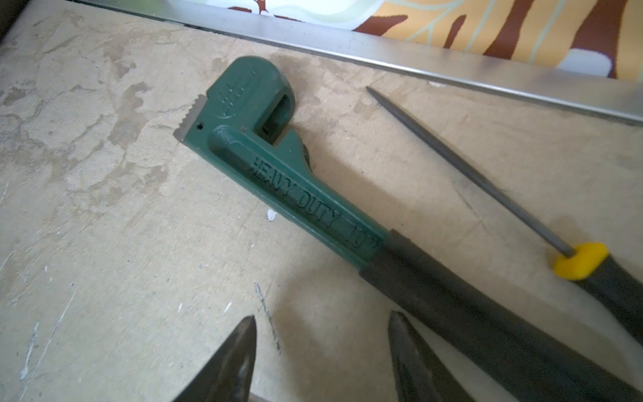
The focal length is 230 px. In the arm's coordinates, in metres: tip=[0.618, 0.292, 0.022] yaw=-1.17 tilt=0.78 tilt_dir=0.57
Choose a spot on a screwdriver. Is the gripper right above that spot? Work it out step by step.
Screwdriver: at (586, 264)
Where the gripper would land: (322, 327)
Gap right in the image ≈ 0.098 m
Gap up in the image ≈ 0.025 m
Image right, in the arm's axes = (cos(yaw), sin(yaw)) = (cos(-1.17), sin(-1.17)) = (0.390, -0.921)
Image up, in the arm's axes = (-sin(yaw), cos(yaw)) = (0.921, 0.390)
Move = gap right × image right + gap up × image up = 0.098 × (0.390, -0.921) + 0.025 × (0.921, 0.390) = (0.061, -0.081) m
New position = tip + move = (0.618, 0.292) + (0.061, -0.081) = (0.679, 0.211) m
Length of the move = √(0.061² + (-0.081)²) = 0.101 m
Lined up (within 0.02 m)? 0.101 ≥ 0.02, so no
